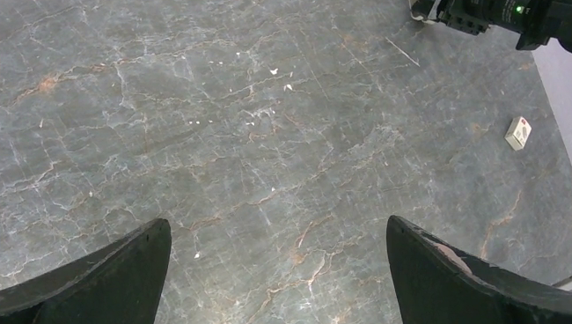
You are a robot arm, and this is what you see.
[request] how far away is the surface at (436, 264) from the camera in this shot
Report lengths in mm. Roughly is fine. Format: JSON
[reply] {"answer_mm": 100}
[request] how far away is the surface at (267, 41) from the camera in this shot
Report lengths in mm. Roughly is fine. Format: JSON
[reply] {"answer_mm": 457}
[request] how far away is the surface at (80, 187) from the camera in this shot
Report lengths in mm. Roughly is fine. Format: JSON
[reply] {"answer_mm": 317}
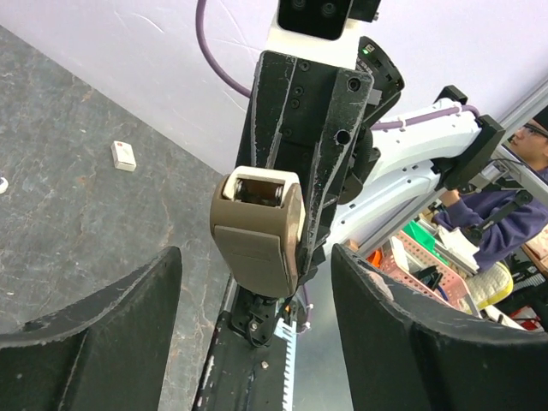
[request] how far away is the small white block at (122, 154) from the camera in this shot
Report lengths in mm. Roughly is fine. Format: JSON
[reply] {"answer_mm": 607}
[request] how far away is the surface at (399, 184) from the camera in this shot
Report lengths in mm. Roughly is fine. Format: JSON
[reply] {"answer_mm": 510}
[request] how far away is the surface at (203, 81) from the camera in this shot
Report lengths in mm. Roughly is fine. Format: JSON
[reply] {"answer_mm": 737}
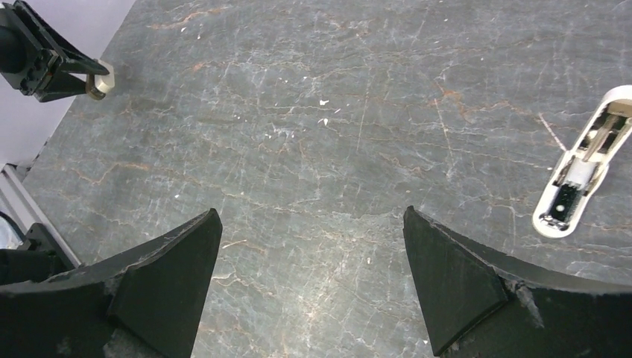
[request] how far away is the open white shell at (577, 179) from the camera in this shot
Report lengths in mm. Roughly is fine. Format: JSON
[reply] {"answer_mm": 236}
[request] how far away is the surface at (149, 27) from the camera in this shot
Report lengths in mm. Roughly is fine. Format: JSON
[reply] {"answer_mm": 567}
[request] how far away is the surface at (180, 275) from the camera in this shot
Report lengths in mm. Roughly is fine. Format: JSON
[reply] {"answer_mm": 104}
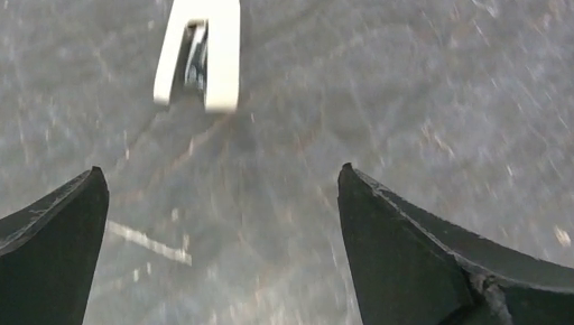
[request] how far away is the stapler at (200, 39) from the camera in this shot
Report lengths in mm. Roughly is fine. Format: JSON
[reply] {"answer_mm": 232}
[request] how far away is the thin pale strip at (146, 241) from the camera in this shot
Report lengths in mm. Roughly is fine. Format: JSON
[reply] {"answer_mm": 238}
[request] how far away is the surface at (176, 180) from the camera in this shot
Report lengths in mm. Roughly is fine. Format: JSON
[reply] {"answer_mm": 243}
